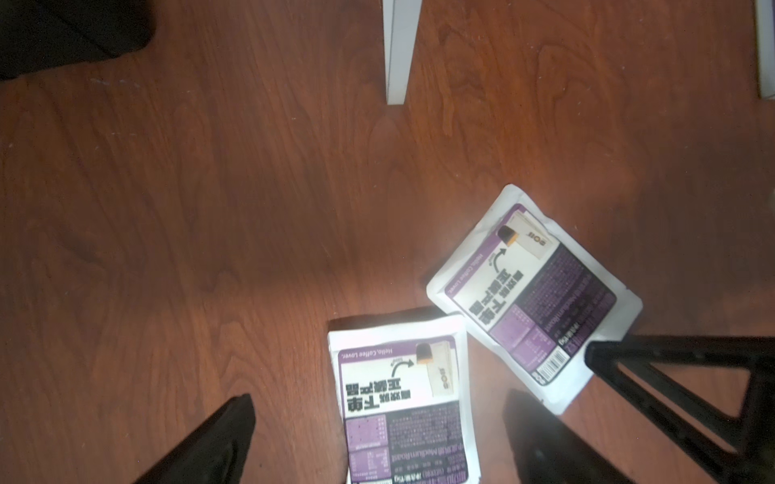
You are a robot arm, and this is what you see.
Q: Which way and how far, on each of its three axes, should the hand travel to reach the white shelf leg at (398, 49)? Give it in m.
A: right 0.008 m / up 0.110 m / forward 0.101 m
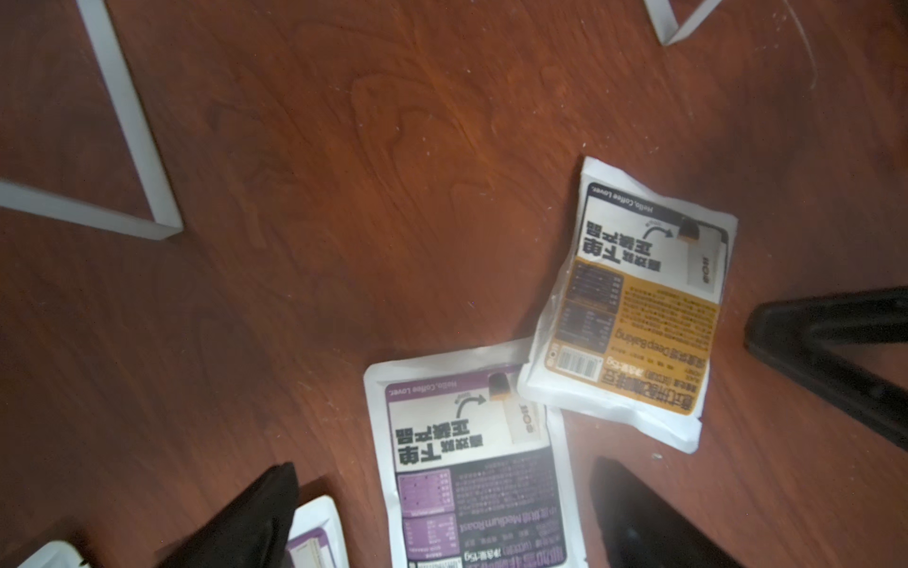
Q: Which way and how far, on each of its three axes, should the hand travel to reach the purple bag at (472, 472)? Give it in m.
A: right 0.013 m / down 0.065 m / forward 0.045 m
